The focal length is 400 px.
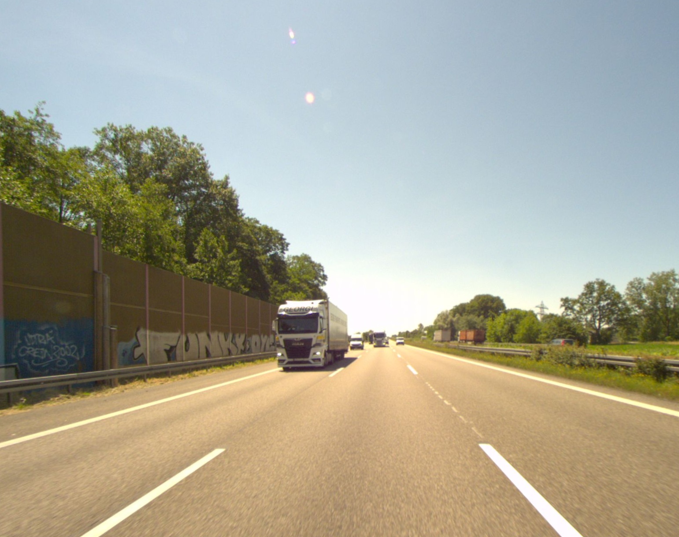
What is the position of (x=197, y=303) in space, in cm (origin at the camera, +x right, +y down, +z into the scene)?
(-962, 268, 2910)

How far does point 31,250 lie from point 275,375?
10285mm

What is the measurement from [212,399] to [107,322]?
25.5 feet

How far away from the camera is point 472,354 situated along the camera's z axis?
30485 millimetres

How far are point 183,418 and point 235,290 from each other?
96.9ft

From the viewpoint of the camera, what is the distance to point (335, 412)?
8.91 m

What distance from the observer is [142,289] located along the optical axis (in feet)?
75.3

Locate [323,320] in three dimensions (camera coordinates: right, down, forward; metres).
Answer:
(-0.75, 2.90, 21.94)

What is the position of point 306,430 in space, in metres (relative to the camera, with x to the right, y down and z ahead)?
(-0.61, 3.02, 7.20)

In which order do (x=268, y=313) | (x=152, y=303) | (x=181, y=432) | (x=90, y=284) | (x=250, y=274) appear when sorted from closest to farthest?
(x=181, y=432) < (x=90, y=284) < (x=152, y=303) < (x=268, y=313) < (x=250, y=274)

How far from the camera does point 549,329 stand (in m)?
71.9

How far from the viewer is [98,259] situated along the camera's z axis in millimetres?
17503

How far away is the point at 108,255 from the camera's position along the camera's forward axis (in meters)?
20.6

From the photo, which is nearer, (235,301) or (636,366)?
(636,366)

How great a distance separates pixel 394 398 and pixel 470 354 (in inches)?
887

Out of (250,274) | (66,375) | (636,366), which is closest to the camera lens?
(636,366)

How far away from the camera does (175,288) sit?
86.7 ft

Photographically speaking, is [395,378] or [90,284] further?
[90,284]

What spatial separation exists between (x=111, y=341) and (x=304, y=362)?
8.80 m

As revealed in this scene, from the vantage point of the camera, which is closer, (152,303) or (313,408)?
(313,408)

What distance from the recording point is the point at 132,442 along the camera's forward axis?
693cm

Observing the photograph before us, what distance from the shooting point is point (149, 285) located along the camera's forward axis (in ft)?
77.5

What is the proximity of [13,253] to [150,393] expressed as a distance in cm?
586
